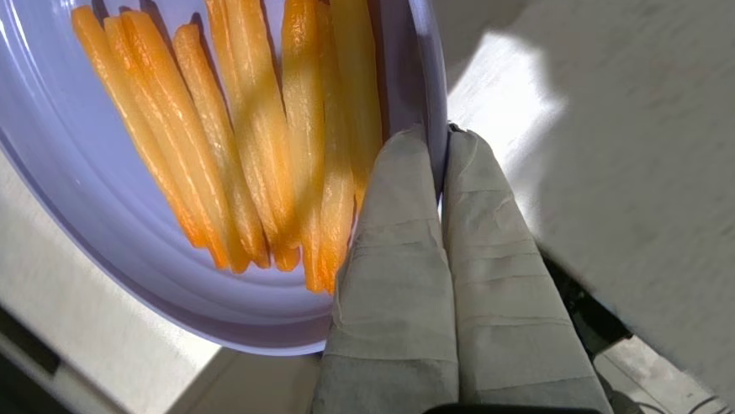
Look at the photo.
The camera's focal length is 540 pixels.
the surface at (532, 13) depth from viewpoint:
19 cm
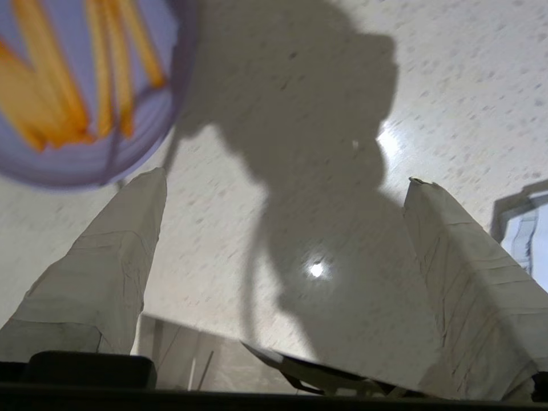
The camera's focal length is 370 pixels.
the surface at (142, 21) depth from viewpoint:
21 cm
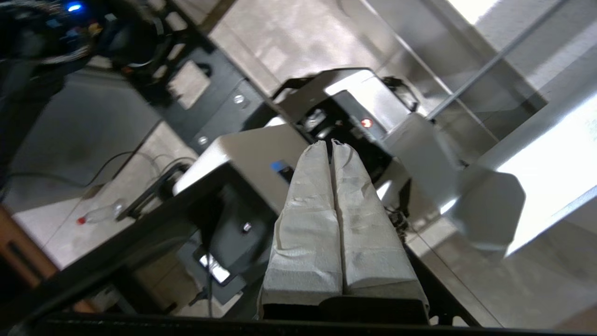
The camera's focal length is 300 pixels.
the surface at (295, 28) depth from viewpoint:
122 cm
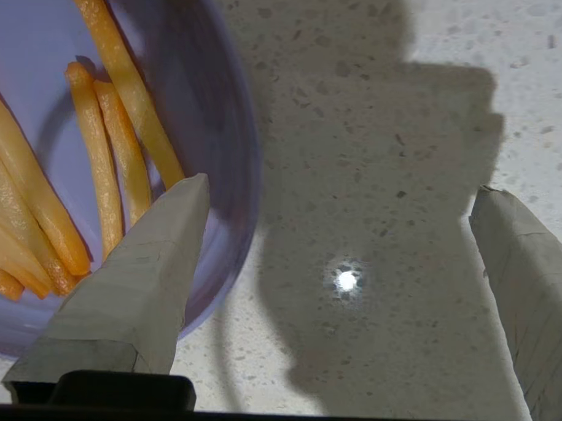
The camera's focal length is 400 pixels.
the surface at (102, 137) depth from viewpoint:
15 cm
